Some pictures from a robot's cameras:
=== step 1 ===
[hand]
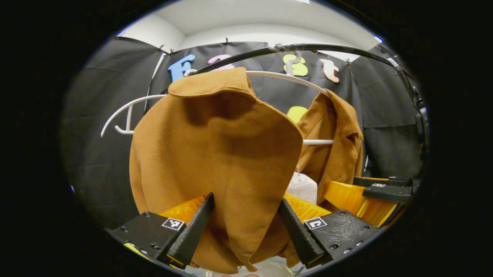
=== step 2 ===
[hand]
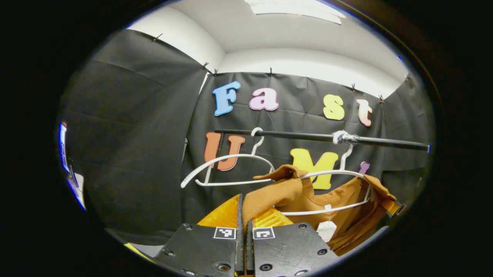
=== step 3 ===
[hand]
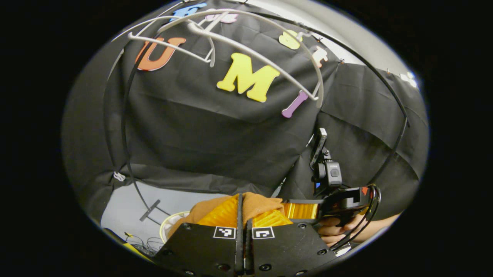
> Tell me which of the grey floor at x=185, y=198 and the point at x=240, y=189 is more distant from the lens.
The point at x=240, y=189.
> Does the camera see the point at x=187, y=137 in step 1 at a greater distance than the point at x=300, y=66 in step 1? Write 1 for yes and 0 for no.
0
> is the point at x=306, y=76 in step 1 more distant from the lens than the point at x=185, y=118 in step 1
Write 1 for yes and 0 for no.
1
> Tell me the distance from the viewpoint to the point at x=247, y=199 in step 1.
Roughly 10 centimeters.
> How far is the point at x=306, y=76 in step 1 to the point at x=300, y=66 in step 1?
Roughly 10 centimeters.
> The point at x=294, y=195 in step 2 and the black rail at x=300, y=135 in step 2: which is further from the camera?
The black rail at x=300, y=135 in step 2.
